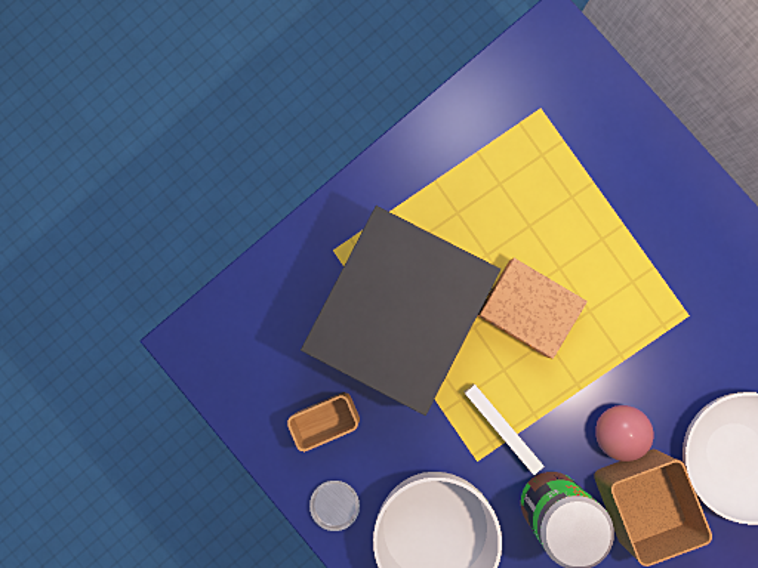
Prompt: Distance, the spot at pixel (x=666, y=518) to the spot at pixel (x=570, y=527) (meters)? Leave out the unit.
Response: 0.177

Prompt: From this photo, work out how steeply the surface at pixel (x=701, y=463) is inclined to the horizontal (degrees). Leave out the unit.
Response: 27

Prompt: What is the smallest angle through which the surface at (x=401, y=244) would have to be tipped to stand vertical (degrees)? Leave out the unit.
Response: 90

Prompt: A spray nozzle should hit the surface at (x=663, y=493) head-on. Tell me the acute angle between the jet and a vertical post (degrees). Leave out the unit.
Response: 1

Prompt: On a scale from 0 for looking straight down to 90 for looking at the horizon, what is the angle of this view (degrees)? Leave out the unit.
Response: 4

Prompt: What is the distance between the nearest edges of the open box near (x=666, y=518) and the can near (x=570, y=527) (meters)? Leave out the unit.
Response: 0.019

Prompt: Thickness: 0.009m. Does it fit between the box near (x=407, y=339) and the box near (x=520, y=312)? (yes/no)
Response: no

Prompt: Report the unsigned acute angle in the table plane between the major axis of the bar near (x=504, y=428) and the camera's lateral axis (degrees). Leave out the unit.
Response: 50

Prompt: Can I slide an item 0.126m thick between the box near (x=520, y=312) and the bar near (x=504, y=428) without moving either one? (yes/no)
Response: no

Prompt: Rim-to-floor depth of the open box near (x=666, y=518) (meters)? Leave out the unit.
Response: 0.064

